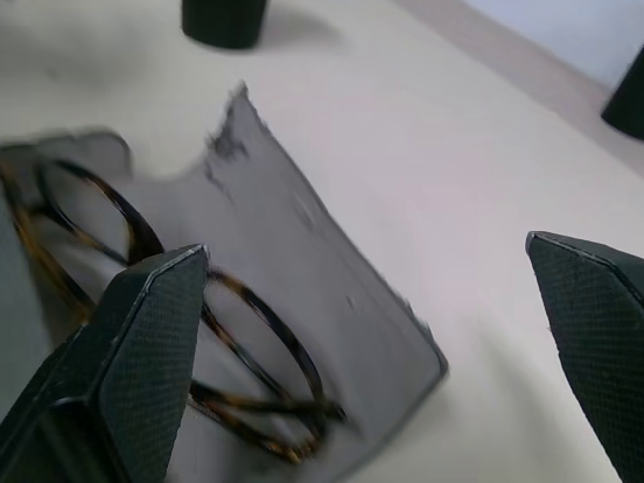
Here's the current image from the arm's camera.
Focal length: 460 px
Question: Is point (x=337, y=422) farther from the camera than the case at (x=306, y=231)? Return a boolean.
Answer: False

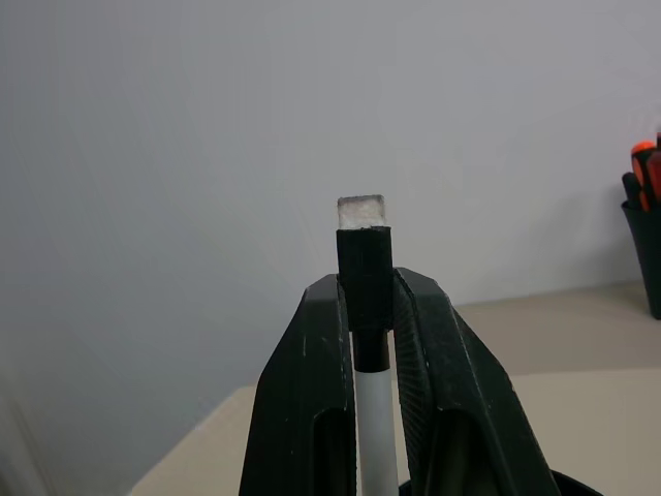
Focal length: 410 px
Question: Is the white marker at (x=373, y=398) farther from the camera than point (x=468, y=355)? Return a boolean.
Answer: True

